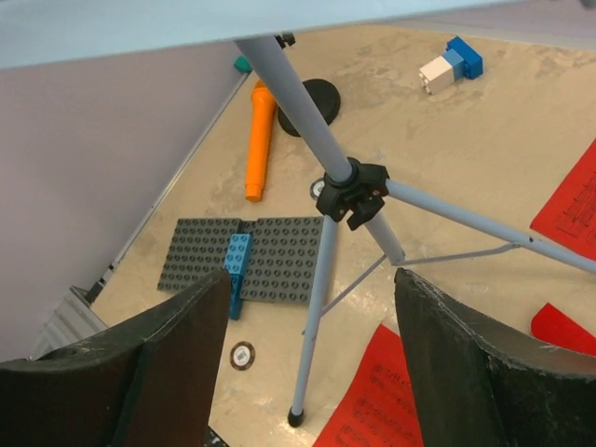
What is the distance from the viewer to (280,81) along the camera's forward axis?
234 mm

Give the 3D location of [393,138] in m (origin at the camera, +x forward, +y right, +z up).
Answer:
(0.614, 0.146, 0.130)

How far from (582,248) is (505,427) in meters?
0.467

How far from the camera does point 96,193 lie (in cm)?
73.3

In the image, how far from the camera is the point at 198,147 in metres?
0.801

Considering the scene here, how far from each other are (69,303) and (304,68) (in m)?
0.617

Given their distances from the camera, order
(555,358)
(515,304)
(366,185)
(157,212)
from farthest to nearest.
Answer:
(157,212)
(515,304)
(366,185)
(555,358)

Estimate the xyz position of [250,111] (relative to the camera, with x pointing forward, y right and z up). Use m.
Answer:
(0.780, -0.091, 0.215)

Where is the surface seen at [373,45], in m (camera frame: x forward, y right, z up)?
(0.715, 0.135, 0.317)

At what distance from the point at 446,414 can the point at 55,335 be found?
0.807m

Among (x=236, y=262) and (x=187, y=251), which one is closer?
(x=236, y=262)

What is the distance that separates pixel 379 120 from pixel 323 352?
0.364 metres

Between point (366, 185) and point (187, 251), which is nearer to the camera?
point (366, 185)

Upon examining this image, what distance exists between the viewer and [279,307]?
0.576 metres

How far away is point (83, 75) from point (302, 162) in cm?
37.0

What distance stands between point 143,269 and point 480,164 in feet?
1.888

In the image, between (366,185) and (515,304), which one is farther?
(515,304)

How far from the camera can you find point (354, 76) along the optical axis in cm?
70.3

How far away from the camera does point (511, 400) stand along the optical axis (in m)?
0.068

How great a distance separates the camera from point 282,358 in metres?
0.542

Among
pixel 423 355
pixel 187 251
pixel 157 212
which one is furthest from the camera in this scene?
pixel 157 212

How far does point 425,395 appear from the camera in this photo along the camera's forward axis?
114mm

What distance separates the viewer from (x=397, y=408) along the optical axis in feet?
1.458
